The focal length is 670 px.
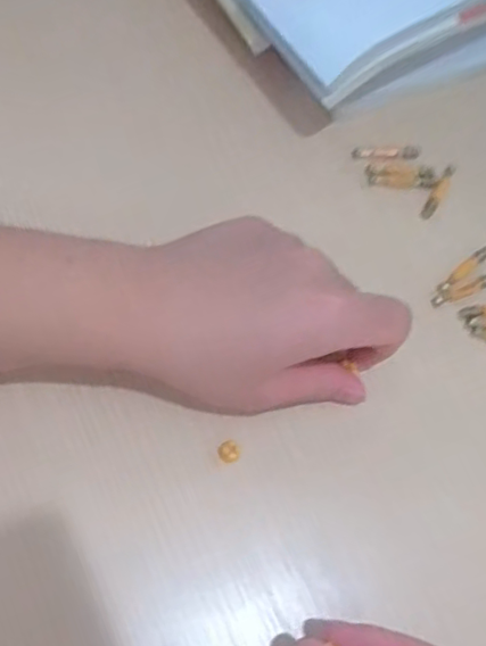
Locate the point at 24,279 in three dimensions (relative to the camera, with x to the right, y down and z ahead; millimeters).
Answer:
(-96, -19, 291)

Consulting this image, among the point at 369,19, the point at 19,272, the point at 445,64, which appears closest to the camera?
the point at 19,272

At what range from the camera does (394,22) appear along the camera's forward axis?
1.214ft

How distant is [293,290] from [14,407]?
15.4cm

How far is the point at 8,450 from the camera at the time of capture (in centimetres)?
32.6

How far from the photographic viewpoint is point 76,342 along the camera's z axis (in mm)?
305

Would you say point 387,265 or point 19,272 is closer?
point 19,272

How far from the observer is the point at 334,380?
1.091 feet

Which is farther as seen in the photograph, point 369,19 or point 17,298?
point 369,19

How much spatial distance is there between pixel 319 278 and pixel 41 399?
0.502 ft

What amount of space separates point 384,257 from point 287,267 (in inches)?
4.24

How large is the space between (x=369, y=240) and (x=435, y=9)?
4.83 inches

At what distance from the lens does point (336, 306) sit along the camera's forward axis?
0.968 ft

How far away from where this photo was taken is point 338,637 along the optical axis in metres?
0.27

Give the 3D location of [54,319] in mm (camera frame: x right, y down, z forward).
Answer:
(-86, -2, 300)

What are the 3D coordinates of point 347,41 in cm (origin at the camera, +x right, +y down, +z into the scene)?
(5.4, -14.5, 36.7)

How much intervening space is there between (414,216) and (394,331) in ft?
0.37

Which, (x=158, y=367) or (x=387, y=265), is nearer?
(x=158, y=367)

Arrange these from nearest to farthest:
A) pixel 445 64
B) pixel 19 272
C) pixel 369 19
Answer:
pixel 19 272, pixel 369 19, pixel 445 64

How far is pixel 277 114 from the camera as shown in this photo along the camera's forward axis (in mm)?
430

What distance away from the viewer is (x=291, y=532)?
13.58 inches

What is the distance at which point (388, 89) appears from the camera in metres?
0.42

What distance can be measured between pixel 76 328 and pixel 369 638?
7.26 inches
